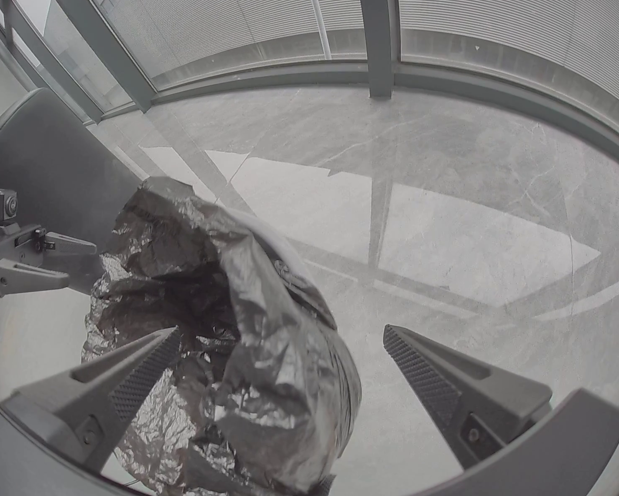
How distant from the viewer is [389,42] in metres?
0.388

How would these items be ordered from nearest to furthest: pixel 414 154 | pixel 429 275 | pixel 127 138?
pixel 429 275 → pixel 414 154 → pixel 127 138

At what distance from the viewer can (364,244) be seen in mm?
384

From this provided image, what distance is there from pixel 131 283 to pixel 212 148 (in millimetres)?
597

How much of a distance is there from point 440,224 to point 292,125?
0.456 meters

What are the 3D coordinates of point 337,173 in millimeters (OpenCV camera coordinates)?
(63, -158, 453)

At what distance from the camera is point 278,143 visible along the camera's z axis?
21.18 inches

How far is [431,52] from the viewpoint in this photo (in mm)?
437

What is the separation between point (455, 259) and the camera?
0.338m

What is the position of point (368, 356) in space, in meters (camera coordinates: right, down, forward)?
(0.092, 0.165, 0.318)

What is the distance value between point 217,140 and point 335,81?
0.445 meters

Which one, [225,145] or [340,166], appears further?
[225,145]

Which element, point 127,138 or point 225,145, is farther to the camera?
point 127,138

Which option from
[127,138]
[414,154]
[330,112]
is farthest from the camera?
[127,138]

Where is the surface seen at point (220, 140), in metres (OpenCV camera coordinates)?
(-0.286, -0.347, 0.615)

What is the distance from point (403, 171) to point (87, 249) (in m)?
0.554

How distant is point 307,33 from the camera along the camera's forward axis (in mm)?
524

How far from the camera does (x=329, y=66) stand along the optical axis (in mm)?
585

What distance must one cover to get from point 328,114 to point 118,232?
581 millimetres

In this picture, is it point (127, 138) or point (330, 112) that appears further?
point (127, 138)

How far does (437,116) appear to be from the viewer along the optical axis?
456mm

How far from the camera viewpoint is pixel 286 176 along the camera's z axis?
48.4 centimetres

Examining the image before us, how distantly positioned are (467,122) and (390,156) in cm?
24.2
